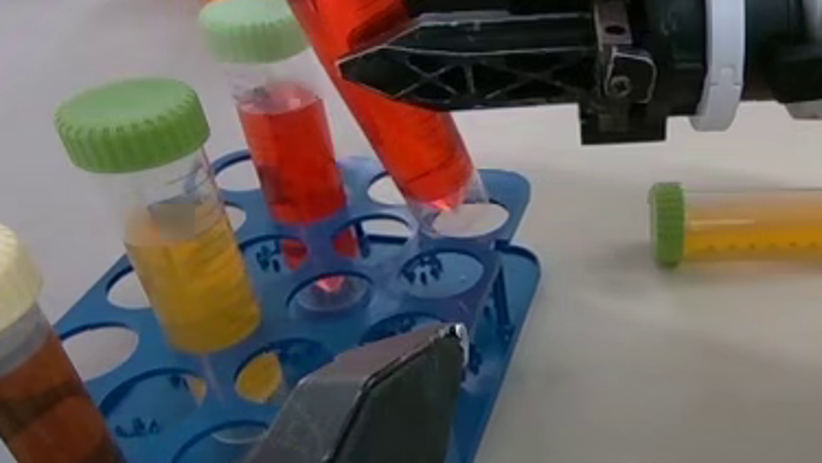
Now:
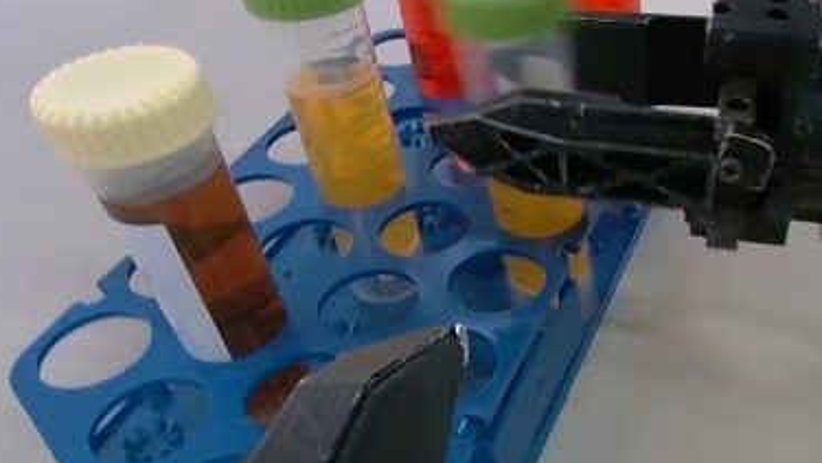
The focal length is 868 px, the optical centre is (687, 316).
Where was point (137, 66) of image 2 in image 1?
out of view
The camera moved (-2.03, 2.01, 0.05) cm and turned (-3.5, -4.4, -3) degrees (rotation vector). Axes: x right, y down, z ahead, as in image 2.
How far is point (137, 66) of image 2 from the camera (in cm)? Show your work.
Same point in image 1: out of view, so can't triangulate
Depth: about 18.7 cm
